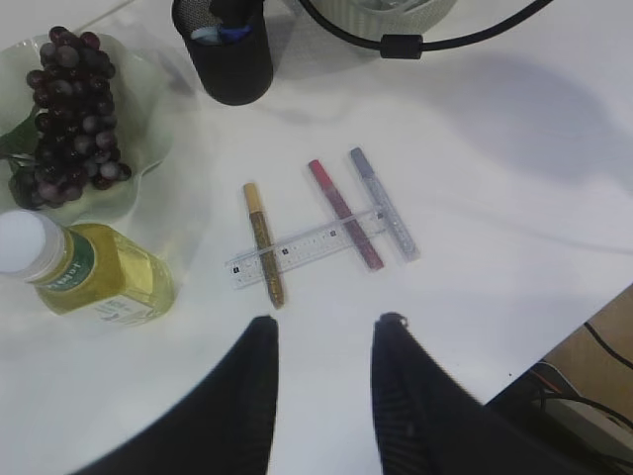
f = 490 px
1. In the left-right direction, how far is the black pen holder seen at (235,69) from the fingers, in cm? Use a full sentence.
The horizontal offset in the image from the tool tip to the black pen holder seen at (235,69) is 8.3 cm to the left.
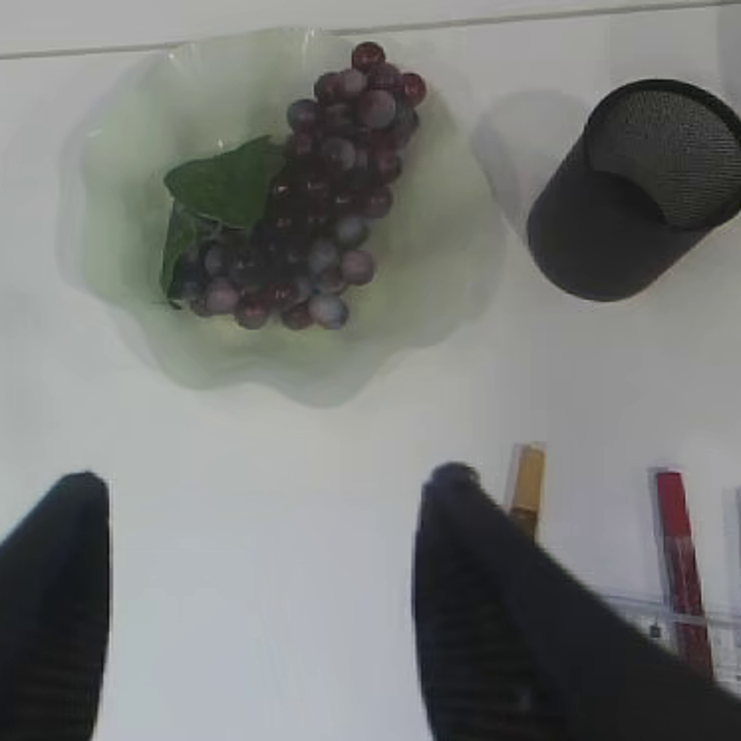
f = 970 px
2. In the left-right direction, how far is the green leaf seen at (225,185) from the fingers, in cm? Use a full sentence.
The horizontal offset in the image from the tool tip to the green leaf seen at (225,185) is 1.6 cm to the left.
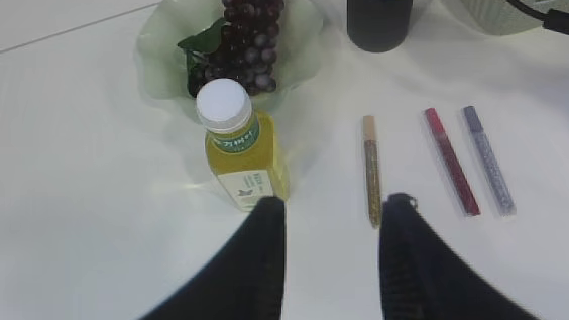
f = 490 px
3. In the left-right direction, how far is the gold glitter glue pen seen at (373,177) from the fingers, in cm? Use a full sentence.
The horizontal offset in the image from the tool tip to the gold glitter glue pen seen at (373,177) is 5.1 cm to the right.
